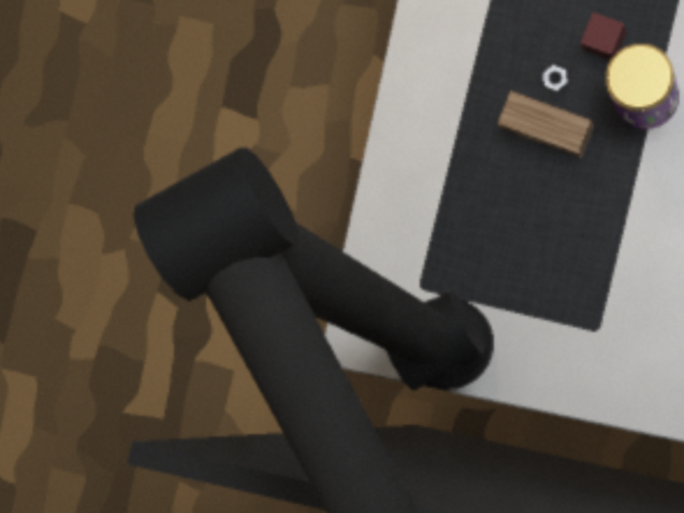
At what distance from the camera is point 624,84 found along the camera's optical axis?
4.952 ft

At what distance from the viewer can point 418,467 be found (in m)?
1.544

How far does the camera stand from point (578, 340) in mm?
1606

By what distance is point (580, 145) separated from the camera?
1.594m

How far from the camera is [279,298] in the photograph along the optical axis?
1.032m

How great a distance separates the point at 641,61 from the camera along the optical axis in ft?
4.944

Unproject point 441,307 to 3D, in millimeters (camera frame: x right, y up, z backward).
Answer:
(107, -55, -1527)

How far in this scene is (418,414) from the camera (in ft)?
7.426

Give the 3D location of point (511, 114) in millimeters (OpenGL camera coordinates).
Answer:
(193, 161, -1620)

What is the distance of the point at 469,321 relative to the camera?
156.9 centimetres

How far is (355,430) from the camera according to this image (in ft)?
3.465
